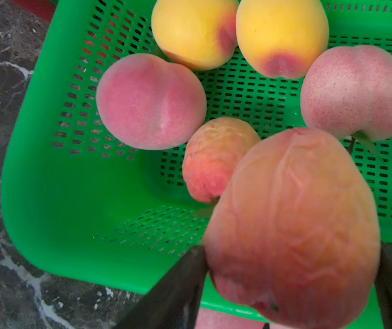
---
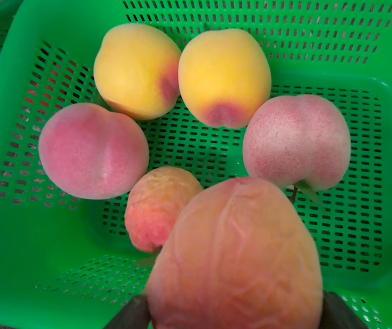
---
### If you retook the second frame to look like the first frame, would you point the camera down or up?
Down.

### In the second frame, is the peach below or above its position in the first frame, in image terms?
Below.

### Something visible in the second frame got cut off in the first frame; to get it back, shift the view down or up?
Up.

